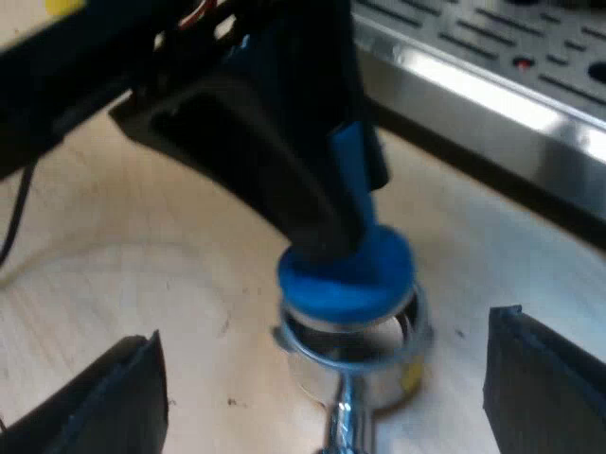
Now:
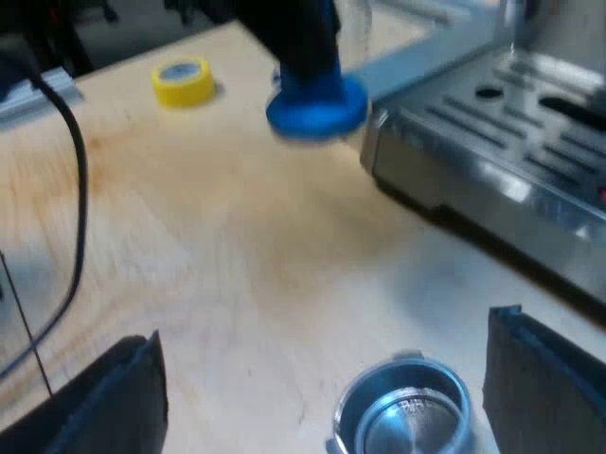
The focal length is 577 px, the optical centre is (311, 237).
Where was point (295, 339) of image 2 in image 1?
[216, 249]
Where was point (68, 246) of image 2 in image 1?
out of view
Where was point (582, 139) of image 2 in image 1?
[498, 12]
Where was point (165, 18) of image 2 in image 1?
out of view
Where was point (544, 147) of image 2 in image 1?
[459, 22]
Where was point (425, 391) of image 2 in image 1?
hidden
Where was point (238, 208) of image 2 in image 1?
hidden
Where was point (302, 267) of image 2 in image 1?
hidden
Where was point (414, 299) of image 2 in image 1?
hidden
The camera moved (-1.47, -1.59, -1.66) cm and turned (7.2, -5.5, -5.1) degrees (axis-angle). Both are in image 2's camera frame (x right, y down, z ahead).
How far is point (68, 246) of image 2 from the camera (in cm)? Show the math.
In image 1: out of view, so can't triangulate
Estimated depth ≈ 41.2 cm
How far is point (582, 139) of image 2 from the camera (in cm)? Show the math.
In image 1: (498, 12)
Lens distortion: small
With the camera's turn undone = (498, 12) rotated by (-7.2, 5.5, 5.1) degrees = (569, 105)
Parallax in y = 105 − 139 = -34 px
Pixels from centre = 105 − 237 = -132 px
Depth = (focal length × move down − pixels from centre × move ahead) / parallax = (577 × (-1.59) − (-132) × (-1.66)) / (-34) = (-917.43 − 219.12) / (-34) = -1136.55 / (-34) = 33.4 cm
